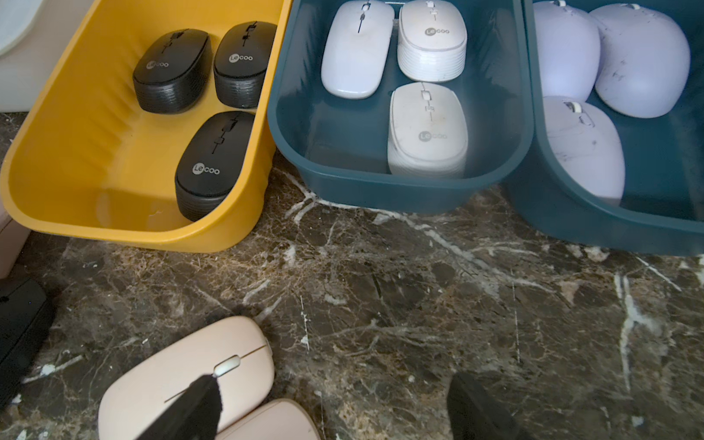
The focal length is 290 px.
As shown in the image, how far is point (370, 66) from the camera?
25.7 centimetres

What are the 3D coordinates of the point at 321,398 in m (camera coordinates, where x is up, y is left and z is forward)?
(-0.107, 0.020, 0.185)

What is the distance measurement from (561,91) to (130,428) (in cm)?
37.4

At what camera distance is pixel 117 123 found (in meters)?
0.245

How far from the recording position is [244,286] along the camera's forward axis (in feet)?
0.690

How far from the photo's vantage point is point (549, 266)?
21.8cm

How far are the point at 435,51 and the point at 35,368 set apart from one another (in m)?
0.376

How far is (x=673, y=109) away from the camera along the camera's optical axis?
0.258 m

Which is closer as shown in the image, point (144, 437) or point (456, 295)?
point (144, 437)

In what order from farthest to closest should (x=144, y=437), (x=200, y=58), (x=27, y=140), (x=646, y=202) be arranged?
1. (x=200, y=58)
2. (x=646, y=202)
3. (x=27, y=140)
4. (x=144, y=437)

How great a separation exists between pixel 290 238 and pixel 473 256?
137mm

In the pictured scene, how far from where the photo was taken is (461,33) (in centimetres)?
25.8

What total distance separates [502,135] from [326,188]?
12.0 cm

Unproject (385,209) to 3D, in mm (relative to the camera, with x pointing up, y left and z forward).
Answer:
(7, -25, 223)

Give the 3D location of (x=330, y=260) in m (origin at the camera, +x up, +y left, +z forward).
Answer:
(-0.028, 0.017, 0.218)

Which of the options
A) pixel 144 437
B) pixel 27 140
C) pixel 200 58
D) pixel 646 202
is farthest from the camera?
pixel 200 58

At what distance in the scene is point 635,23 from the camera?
0.835 ft

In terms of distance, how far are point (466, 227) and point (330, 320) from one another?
0.121 metres

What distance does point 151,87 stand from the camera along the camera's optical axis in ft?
0.786

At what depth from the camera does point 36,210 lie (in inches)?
7.04

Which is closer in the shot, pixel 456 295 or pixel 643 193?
pixel 456 295
